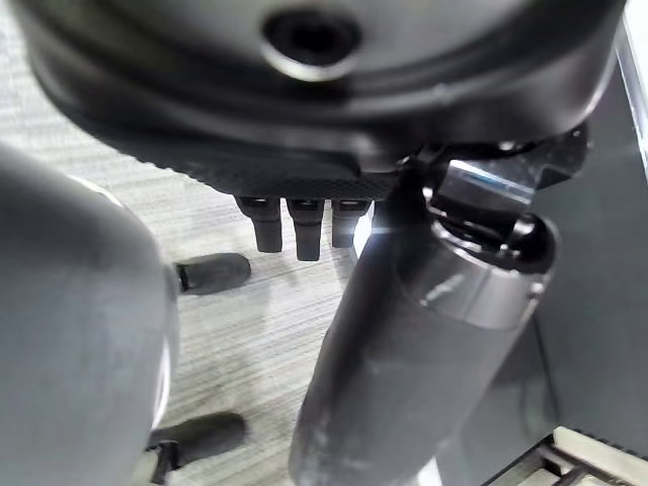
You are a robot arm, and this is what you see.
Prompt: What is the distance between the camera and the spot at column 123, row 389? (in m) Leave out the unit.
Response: 0.124

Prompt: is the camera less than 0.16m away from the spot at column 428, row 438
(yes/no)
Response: Yes

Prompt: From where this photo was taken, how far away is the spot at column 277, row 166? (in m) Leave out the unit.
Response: 0.067

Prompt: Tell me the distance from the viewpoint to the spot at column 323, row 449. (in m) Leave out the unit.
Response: 0.102

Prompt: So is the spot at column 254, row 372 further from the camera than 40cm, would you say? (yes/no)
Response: Yes

